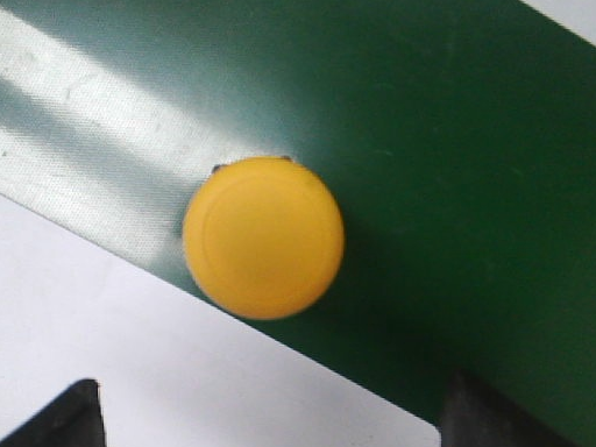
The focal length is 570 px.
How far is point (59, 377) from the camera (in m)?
0.281
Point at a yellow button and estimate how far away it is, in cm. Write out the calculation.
Position in the image: (263, 221)
Endpoints: (263, 157), (263, 318)
Apparent span = 318 - 157 = 161 px
Physical span ≈ 4.0 cm
Distance = focal length × physical span / apparent span = 570 × 4.0 / 161 = 14.2 cm
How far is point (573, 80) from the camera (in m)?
0.204
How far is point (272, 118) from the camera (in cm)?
20.3
